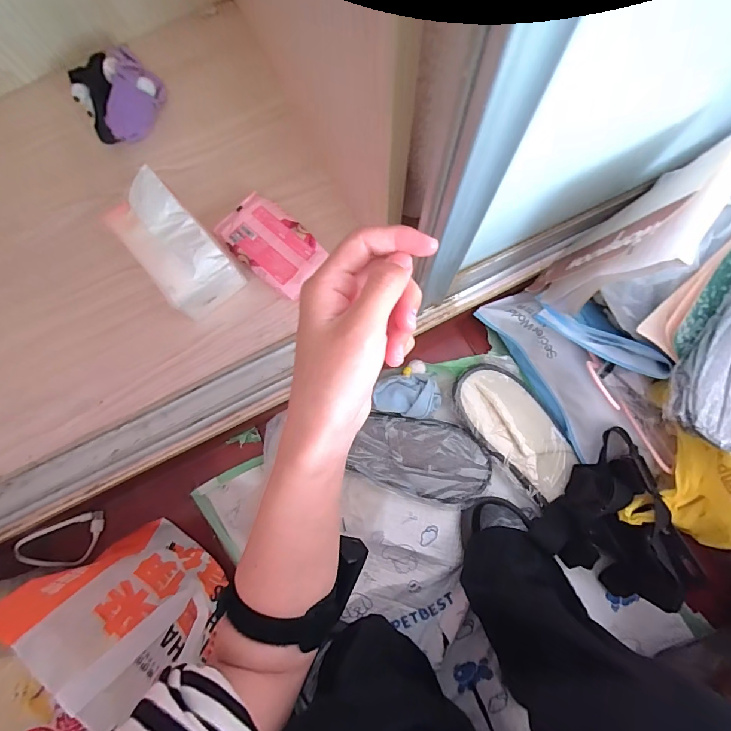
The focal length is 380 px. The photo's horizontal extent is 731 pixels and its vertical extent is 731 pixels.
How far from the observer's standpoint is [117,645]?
373 mm

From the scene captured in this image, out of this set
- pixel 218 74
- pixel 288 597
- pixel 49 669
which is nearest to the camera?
pixel 288 597

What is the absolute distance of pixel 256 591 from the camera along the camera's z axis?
9.81 inches

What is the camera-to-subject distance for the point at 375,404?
56.6 cm

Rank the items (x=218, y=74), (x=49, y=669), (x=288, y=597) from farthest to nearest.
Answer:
1. (x=218, y=74)
2. (x=49, y=669)
3. (x=288, y=597)

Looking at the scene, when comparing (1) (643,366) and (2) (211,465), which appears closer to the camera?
(1) (643,366)

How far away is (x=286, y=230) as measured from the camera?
0.526 meters

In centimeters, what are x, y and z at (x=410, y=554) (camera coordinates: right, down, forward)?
(6.3, 26.7, 54.2)

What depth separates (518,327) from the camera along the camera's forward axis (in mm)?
549

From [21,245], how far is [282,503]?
72.4 centimetres

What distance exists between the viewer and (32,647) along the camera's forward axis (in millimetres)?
333

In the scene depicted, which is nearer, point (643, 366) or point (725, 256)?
point (725, 256)

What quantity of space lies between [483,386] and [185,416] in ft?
1.368

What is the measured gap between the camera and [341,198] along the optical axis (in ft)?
1.869

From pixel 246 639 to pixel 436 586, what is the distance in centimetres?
35.7

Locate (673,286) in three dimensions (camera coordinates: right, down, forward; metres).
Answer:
(0.335, -0.085, 0.417)

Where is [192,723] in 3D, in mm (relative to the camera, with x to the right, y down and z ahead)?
(-90, 186, 199)

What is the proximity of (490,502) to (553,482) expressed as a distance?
91mm

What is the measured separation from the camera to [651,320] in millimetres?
420

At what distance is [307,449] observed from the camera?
0.206 m

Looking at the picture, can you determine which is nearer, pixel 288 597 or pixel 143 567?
pixel 288 597

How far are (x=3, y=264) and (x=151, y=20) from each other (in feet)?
1.557

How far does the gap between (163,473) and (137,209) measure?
0.398 meters
